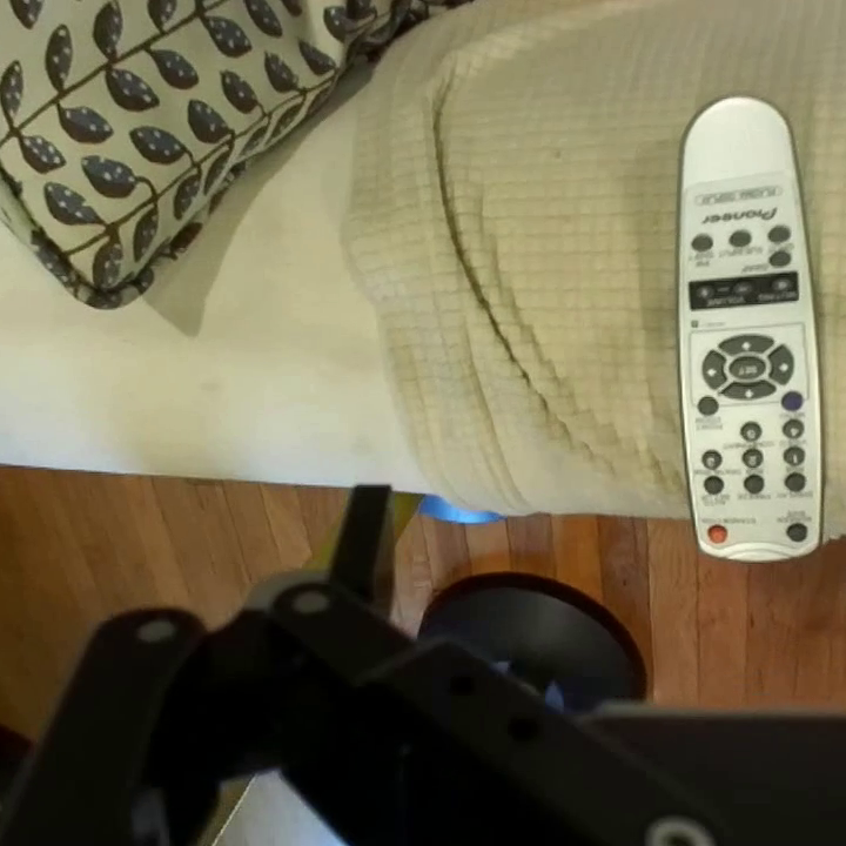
the remote span across	4.3 cm
approx. length of the remote	16.4 cm
camera depth of the leaf-patterned pillow	30.7 cm
